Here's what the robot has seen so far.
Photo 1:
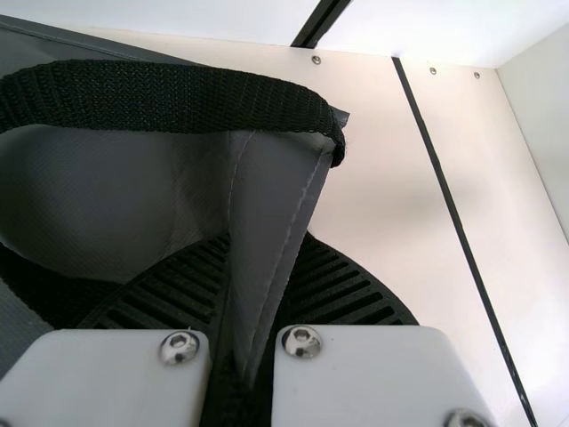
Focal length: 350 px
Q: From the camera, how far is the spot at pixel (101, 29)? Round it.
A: 34 cm
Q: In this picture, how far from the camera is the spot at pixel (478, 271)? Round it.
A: 51 cm
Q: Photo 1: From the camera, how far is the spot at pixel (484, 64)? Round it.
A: 68 cm
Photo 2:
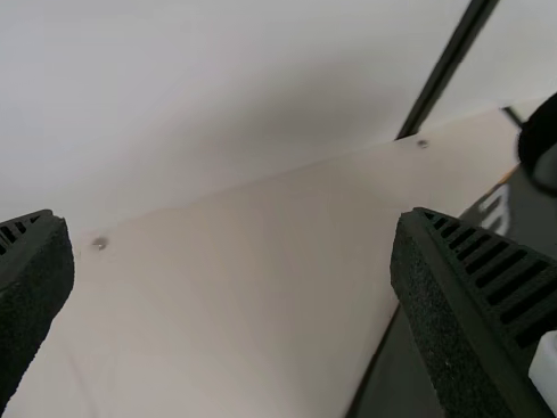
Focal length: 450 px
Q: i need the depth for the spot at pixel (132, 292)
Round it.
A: 47 cm
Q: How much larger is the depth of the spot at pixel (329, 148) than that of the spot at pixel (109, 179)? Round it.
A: 13 cm
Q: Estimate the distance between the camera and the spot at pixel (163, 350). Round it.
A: 45 cm
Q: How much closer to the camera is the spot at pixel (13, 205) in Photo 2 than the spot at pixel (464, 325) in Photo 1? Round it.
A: 6 cm
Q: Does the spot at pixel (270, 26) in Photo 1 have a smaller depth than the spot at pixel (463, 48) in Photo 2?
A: yes
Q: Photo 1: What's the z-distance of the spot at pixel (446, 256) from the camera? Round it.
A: 48 cm
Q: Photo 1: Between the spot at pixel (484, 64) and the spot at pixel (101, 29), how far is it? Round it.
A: 68 cm
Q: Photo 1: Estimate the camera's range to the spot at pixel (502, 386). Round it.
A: 46 cm
